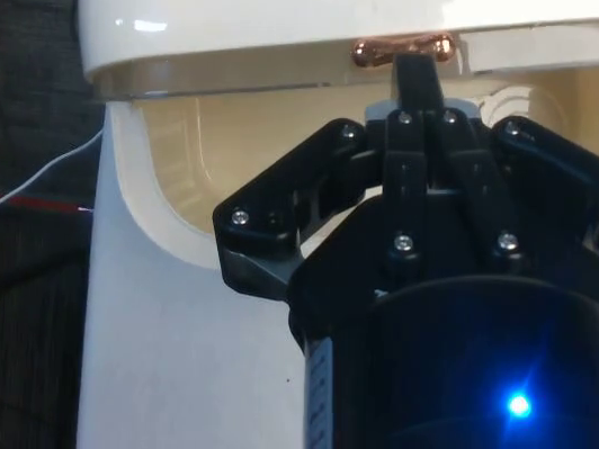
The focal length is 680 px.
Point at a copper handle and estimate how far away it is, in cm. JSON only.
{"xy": [370, 52], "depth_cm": 29.1}
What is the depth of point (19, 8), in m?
1.406
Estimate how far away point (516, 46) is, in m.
0.291
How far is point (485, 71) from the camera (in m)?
0.295
